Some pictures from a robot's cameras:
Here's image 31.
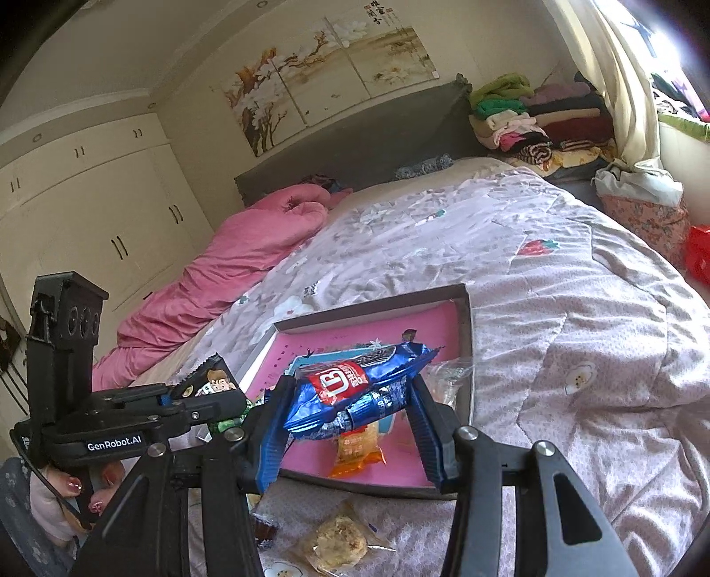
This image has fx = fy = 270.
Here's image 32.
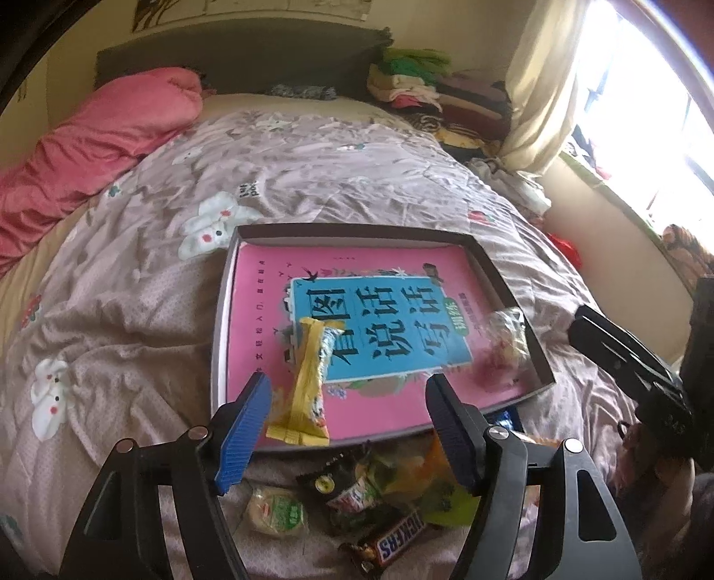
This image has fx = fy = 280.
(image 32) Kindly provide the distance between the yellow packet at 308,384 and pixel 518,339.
19.5 cm.
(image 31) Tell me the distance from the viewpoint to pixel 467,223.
55.5 cm.
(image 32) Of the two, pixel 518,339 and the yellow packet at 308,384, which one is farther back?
Pixel 518,339.
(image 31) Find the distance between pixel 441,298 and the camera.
31.0 cm.
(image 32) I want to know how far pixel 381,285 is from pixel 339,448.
17.8 cm.
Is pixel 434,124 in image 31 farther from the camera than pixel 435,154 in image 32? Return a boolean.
True
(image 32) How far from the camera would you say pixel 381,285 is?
29.2 cm.
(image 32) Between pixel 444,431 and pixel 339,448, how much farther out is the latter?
7.3 cm.
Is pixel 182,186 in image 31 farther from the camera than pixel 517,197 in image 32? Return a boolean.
True
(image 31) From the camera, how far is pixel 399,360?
10.6 cm.
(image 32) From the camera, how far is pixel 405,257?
32.8 cm.
